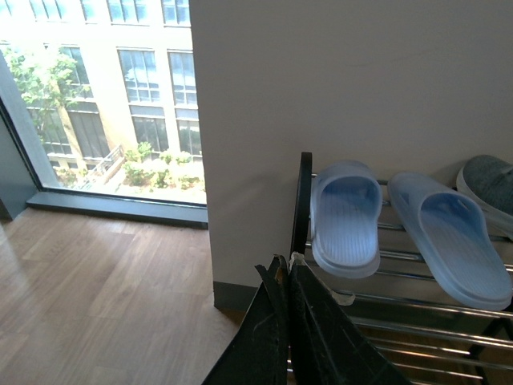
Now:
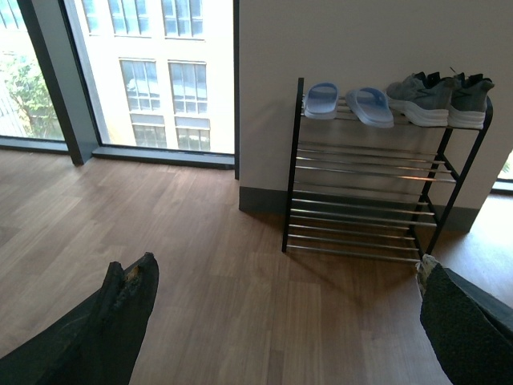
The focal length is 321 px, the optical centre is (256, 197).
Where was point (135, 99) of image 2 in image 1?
[133, 90]
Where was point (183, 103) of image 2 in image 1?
[184, 93]
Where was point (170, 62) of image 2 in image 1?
[169, 51]
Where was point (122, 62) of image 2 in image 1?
[119, 51]
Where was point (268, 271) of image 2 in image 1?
hidden
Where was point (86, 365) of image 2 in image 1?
on the gripper
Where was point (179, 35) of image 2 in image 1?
[178, 23]
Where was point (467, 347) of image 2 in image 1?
on the gripper
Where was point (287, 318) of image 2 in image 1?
hidden
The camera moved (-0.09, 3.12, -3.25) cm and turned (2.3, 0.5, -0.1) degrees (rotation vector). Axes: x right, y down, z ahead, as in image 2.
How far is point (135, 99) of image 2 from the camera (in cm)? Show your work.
Match in image 1: (133, 90)
Lens distortion: small
With the camera's turn undone = (133, 90) rotated by (-2.3, -0.5, 0.1) degrees = (132, 104)
Disparity in y = 104 − 99 = 5 px, too small to triangulate
Depth ≈ 164.8 cm
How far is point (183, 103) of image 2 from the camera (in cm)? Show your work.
Match in image 1: (184, 93)
Lens distortion: small
With the camera's turn undone = (184, 93) rotated by (-2.3, -0.5, 0.1) degrees = (182, 107)
Disparity in y = 107 − 103 = 4 px, too small to triangulate
Depth ≈ 161.5 cm
